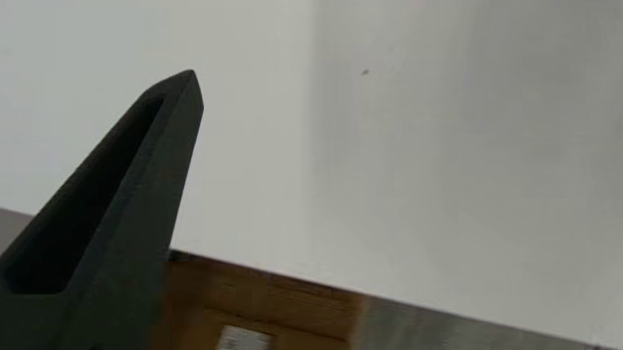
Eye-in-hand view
Q1. Depth estimate for the surface at (66, 227), please. A rough figure will do.
A1. 9 centimetres

Q2. What's the spatial distance between the surface at (151, 280) and the surface at (61, 105)? A rough figure will do.
A2. 20 centimetres

Q3. Is the camera more than 20 centimetres away from the surface at (151, 280)?
A3. No

Q4. By what amount is the surface at (338, 298) deeper than the surface at (391, 227)? A rough figure will do.
A4. 76 centimetres

Q5. Give me the range from the camera to the surface at (192, 188). A rough figure will do.
A5. 30 centimetres

Q6. For this image, determine the depth of the surface at (61, 105). A rough figure will do.
A6. 28 centimetres

